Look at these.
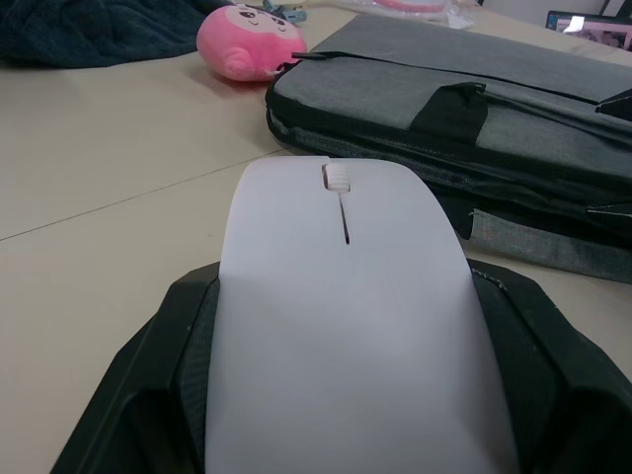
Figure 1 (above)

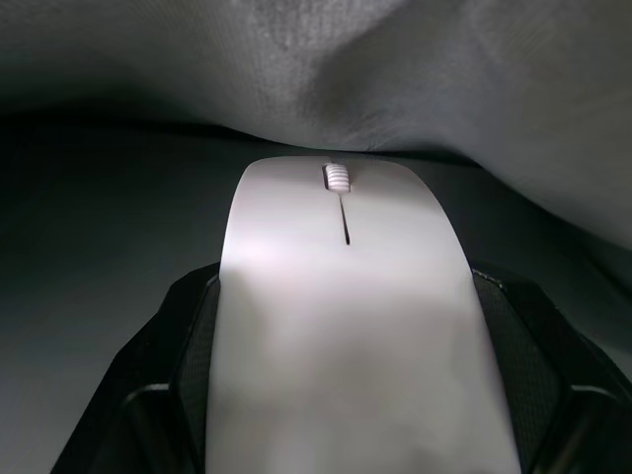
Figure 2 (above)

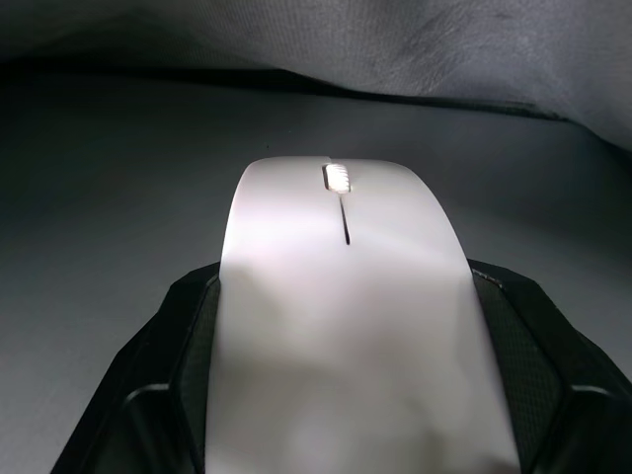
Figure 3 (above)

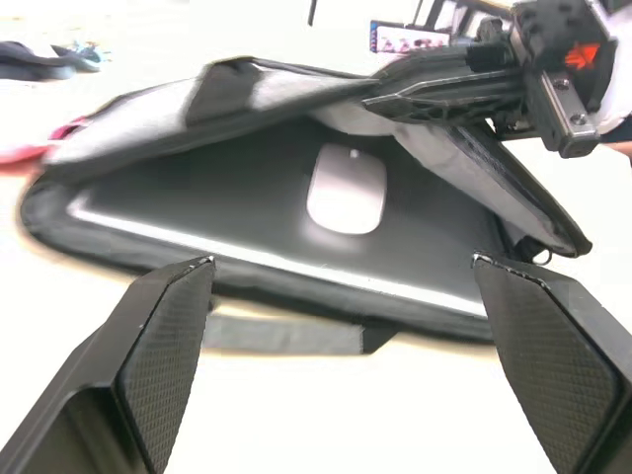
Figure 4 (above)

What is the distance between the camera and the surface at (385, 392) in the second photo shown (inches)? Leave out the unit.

2.8

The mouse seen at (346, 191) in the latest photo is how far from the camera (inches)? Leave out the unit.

12.0

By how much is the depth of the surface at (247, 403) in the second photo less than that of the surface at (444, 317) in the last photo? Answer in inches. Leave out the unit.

7.2

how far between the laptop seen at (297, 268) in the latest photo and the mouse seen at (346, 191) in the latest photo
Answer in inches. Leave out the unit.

3.3

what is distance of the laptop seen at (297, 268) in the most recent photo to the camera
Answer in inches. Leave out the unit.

9.9

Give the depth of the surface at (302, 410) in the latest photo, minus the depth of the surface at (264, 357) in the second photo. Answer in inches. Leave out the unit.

5.2

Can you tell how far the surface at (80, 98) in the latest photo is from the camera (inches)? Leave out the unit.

15.6

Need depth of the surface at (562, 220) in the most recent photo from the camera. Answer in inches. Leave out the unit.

9.8

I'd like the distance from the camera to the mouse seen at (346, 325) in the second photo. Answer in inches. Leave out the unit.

3.0

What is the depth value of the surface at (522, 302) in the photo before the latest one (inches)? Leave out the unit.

2.9

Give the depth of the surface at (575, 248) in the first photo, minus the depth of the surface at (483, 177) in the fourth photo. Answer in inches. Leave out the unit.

-1.6

